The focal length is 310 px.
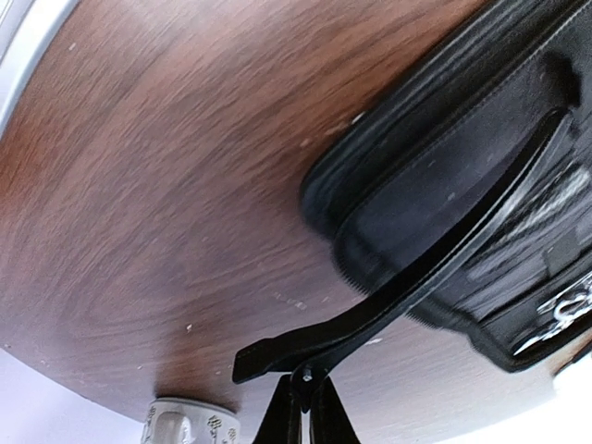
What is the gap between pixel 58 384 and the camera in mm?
266

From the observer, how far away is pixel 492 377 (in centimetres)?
21.4

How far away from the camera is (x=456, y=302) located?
0.12 meters

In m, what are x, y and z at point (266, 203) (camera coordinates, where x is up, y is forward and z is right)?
(0.005, 0.095, -0.010)

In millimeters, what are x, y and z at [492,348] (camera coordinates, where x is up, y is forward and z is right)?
(-71, 141, 106)

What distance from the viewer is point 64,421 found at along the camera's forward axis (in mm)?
259

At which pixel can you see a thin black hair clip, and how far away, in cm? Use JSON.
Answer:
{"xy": [416, 296], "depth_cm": 7.6}

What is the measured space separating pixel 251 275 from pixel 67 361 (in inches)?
8.90

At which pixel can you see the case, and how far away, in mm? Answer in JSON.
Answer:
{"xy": [444, 185], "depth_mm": 79}

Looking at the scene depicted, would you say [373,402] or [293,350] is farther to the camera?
[373,402]

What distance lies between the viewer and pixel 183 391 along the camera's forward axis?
0.21 meters

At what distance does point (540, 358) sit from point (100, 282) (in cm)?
25.8

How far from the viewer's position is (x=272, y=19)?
0.06 m

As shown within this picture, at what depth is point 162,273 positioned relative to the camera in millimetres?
117

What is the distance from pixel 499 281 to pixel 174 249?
0.13 metres

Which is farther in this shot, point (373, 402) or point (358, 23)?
point (373, 402)

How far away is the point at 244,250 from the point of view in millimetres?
108

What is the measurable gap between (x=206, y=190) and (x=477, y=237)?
7.7cm

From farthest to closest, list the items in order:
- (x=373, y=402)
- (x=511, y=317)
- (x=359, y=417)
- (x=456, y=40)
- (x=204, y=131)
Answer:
(x=359, y=417), (x=373, y=402), (x=511, y=317), (x=204, y=131), (x=456, y=40)
